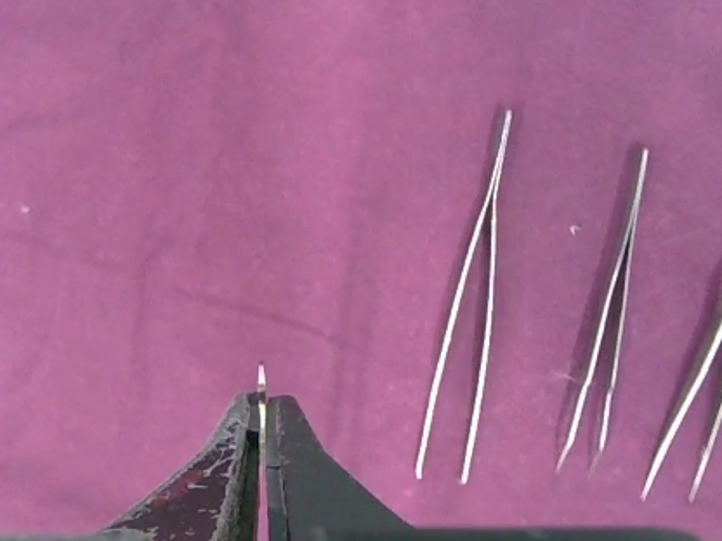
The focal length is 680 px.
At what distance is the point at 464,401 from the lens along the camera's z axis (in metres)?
0.26

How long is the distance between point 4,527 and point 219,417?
11.2cm

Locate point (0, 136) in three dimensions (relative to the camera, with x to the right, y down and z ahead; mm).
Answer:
(-143, -54, 259)

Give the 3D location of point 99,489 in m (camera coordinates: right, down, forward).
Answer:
(-0.109, 0.091, 0.268)

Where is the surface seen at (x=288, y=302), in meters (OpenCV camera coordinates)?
(-0.028, 0.012, 0.257)

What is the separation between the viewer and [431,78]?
0.25 m

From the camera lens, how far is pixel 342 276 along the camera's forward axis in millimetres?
255

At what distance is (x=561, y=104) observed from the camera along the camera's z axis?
0.25 m

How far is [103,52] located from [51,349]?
119 mm

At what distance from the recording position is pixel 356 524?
0.253 ft

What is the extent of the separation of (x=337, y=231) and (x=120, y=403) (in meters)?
0.11

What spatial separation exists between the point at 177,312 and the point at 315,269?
57mm

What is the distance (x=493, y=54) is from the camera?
0.25 m

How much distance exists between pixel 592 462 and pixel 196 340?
15.5 cm

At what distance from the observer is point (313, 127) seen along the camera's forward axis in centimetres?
25.1

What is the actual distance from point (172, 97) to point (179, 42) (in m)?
0.02

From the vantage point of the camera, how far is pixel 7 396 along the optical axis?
0.27 m

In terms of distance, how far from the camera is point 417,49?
0.25 m
